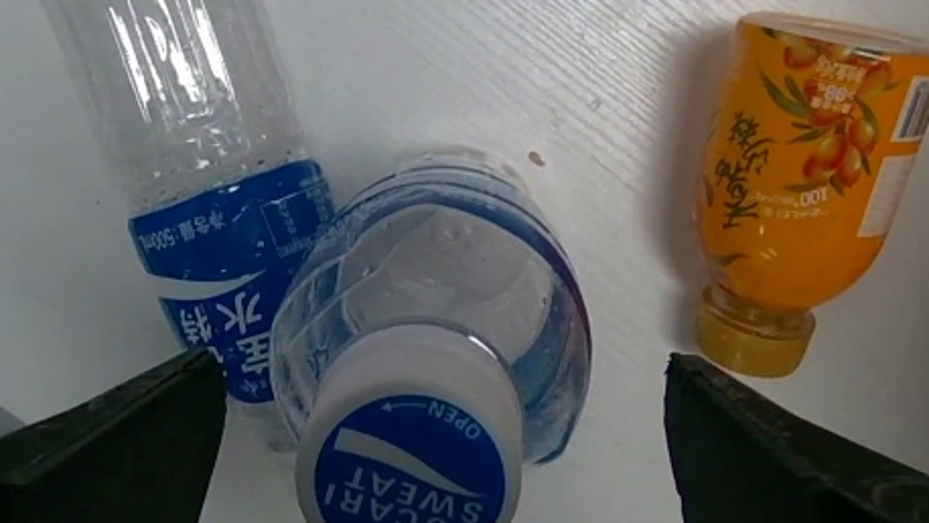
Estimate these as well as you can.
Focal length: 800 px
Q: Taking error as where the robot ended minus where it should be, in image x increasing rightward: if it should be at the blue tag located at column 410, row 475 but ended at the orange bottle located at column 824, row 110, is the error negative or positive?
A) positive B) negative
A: A
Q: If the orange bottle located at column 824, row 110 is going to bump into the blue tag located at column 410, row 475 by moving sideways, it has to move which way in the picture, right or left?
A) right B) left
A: B
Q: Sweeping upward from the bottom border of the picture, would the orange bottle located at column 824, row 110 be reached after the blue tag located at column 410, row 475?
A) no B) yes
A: B
